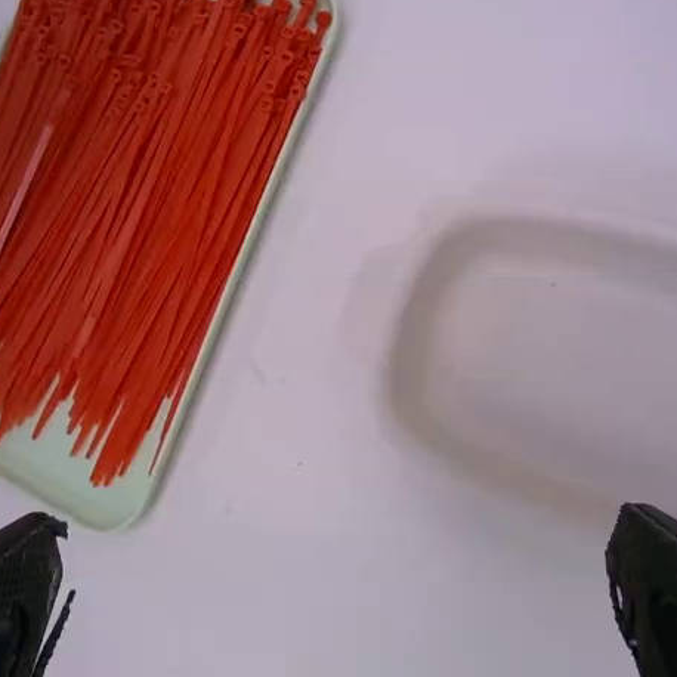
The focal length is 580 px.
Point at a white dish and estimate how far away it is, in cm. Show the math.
Pixel: (599, 359)
Endpoints: (580, 516), (623, 222)
Size in the image = sqrt((623 - 580)^2 + (516 - 222)^2) = 297 px
Actual size: about 15.4 cm
Distance from the camera = focal length * actual size / size in the image = 580 * 15.4 / 297 = 30.1 cm
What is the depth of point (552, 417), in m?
0.300
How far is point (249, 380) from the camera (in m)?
0.351
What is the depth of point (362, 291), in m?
0.341
